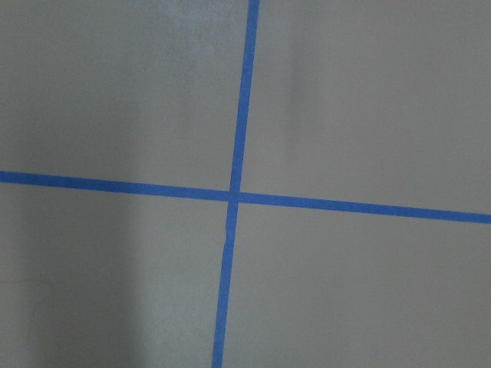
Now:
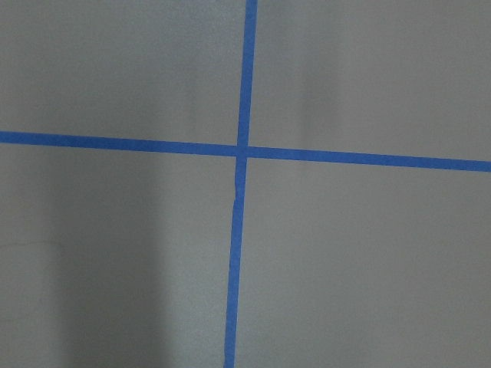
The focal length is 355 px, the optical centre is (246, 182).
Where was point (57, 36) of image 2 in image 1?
[59, 80]
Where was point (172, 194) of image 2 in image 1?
[164, 236]
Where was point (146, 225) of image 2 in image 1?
[138, 266]
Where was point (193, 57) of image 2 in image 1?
[191, 107]
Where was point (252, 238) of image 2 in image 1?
[240, 280]
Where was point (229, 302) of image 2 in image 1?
[216, 341]
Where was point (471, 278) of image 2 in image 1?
[441, 319]
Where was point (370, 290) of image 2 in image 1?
[349, 330]
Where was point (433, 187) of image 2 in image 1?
[409, 234]
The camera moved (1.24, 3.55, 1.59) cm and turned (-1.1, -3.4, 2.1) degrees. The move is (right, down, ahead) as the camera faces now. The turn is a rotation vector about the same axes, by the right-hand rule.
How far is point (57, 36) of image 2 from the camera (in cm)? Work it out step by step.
In image 1: (59, 80)
Lens distortion: small
Corrected for the turn = (59, 80) rotated by (1.1, 3.4, -2.1) degrees = (81, 82)
Shift in y = 82 − 36 = 46 px
Pixels from centre = 82 − 182 = -100 px
Depth = (focal length × move down − pixels from centre × move ahead) / shift = (355 × 3.55 − (-100) × 1.59) / 46 = (1260.25 − (-159)) / 46 = 1419.25 / 46 = 30.9 cm
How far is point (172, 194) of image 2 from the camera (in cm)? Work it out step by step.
In image 1: (164, 236)
Lens distortion: small
Corrected for the turn = (164, 236) rotated by (1.1, 3.4, -2.1) degrees = (188, 231)
Shift in y = 231 − 194 = 37 px
Pixels from centre = 231 − 182 = 49 px
Depth = (focal length × move down − pixels from centre × move ahead) / shift = (355 × 3.55 − 49 × 1.59) / 37 = (1260.25 − 77.91) / 37 = 1182.34 / 37 = 32.0 cm
